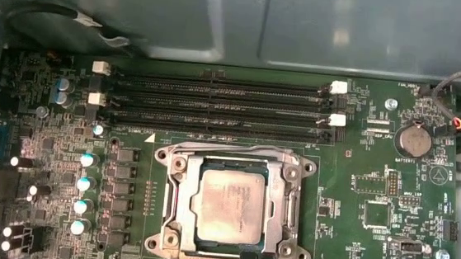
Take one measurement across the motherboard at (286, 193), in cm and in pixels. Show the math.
True size: about 28.0 cm
Opposite edges: (16, 193), (454, 193)
Size in pixels = 454 - 16 = 438 px
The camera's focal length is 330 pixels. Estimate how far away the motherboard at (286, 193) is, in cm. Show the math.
Depth = focal length * true size / size in pixels = 330 * 28.0 / 438 = 21.1 cm
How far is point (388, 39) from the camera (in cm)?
16.7
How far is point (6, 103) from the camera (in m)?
0.203
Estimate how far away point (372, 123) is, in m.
0.213
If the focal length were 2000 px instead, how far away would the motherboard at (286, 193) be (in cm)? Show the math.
Depth = focal length * true size / size in pixels = 2000 * 28.0 / 438 = 127.9 cm
